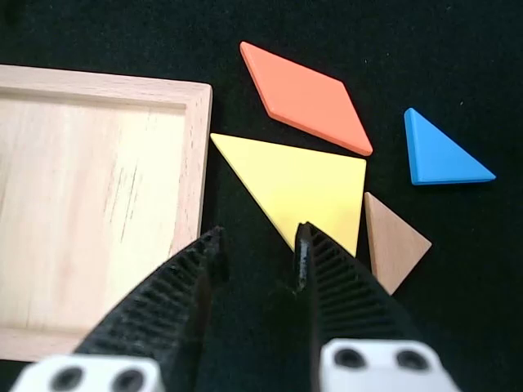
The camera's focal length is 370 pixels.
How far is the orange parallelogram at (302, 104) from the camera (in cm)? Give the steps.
True span ~ 2.7 cm
Opposite edges: (294, 126), (316, 72)
Span in pixels = sqrt((316 - 294)**2 + (126 - 72)**2) = 58 px
Depth = focal length * true span / span in pixels = 370 * 2.7 / 58 = 17.2 cm
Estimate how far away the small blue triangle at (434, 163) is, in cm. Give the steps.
True span ~ 2.5 cm
Opposite edges: (418, 185), (453, 141)
Span in pixels = sqrt((453 - 418)**2 + (185 - 141)**2) = 56 px
Depth = focal length * true span / span in pixels = 370 * 2.5 / 56 = 16.5 cm
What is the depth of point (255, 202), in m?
0.166
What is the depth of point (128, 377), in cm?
7.5
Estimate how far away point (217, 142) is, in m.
0.163
